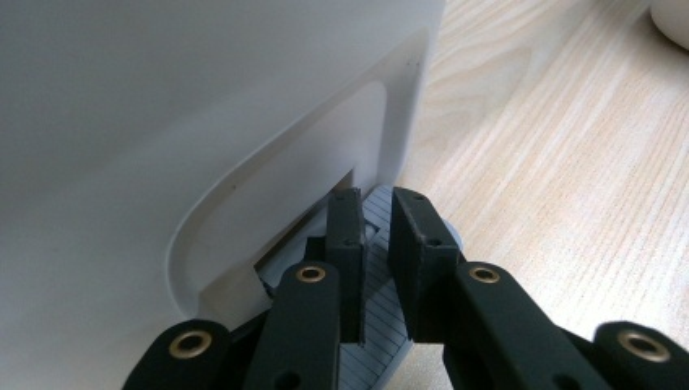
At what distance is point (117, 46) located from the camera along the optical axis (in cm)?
4.0

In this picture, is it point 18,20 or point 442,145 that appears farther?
point 442,145

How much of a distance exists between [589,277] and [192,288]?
12.2 cm

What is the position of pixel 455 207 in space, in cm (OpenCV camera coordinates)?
(4.4, 0.5, 13.6)

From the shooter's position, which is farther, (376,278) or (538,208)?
(538,208)

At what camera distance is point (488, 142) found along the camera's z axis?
15.6cm

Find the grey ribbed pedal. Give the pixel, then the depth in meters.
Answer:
[377, 333], 0.088 meters

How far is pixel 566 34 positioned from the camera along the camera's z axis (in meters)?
0.207

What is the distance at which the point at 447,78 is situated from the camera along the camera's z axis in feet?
0.607

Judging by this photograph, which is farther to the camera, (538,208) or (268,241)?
(538,208)

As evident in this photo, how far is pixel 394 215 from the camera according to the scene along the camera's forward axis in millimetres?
94

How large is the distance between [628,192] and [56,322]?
178 mm

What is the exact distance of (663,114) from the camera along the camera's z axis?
6.44 inches

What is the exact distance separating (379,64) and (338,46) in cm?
1.6

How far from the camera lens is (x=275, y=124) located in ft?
0.208

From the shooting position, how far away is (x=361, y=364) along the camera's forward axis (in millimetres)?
85

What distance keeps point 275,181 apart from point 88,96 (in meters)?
0.037

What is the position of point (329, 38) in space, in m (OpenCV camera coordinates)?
(-0.002, -0.028, 0.062)
